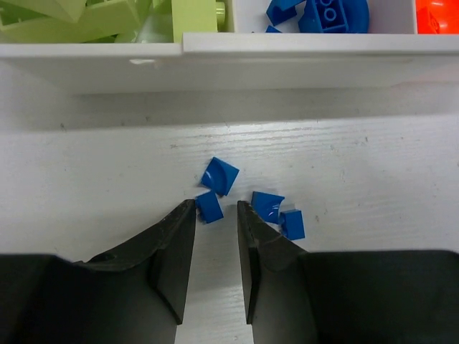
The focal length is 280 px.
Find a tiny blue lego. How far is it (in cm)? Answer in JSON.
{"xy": [220, 175], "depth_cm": 15.2}
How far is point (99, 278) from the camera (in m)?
0.044
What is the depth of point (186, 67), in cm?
10.9
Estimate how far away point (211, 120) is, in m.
0.157
